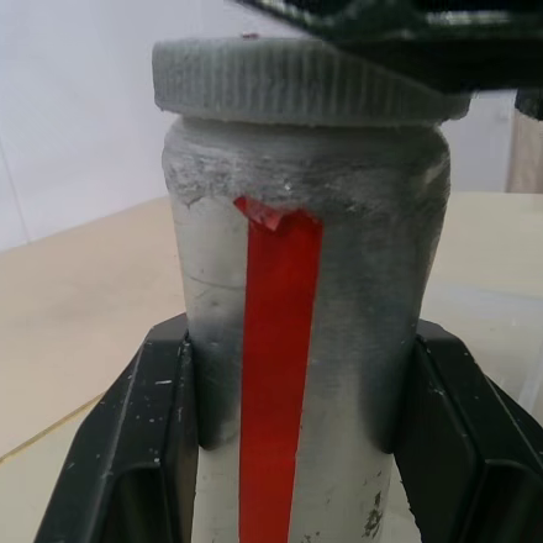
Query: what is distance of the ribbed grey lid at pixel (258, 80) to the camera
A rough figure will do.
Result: About 2 in.
